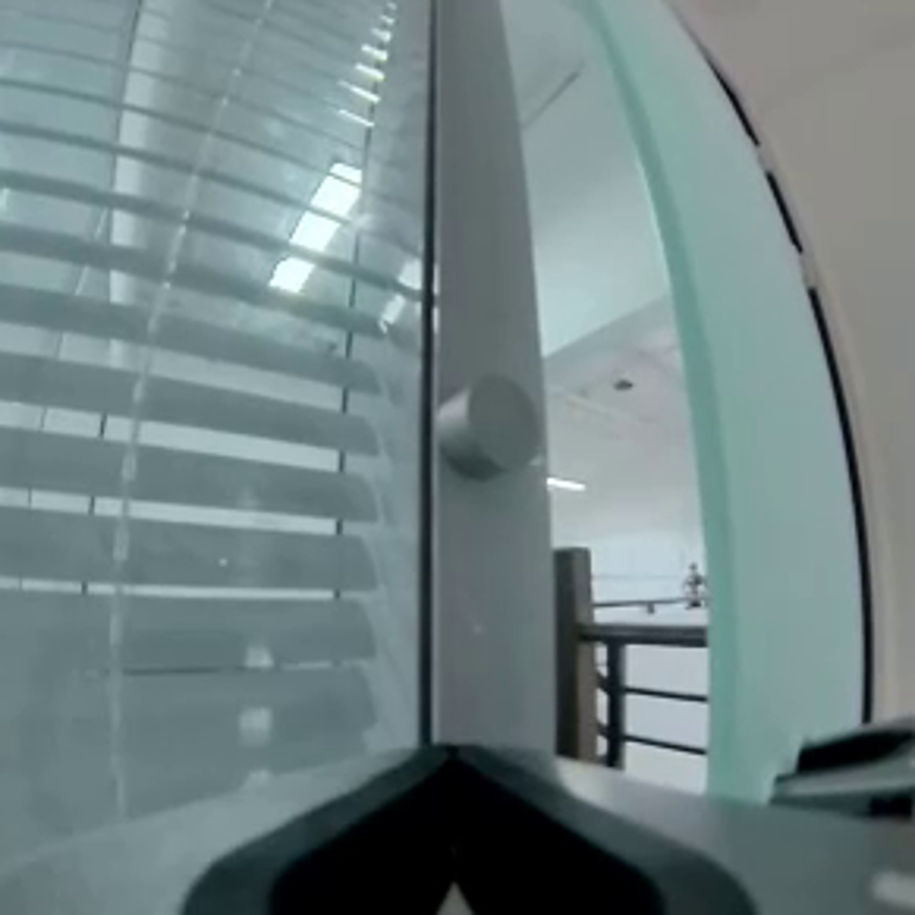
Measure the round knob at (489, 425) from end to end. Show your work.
Physical size: about 3.3 cm
Edge pixels: (439, 440), (539, 412)
Size in pixels = sqrt((539 - 439)^2 + (440 - 412)^2) = 104 px
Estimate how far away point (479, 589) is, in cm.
13.7
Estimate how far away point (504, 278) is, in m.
0.15
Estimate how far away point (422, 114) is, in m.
0.16
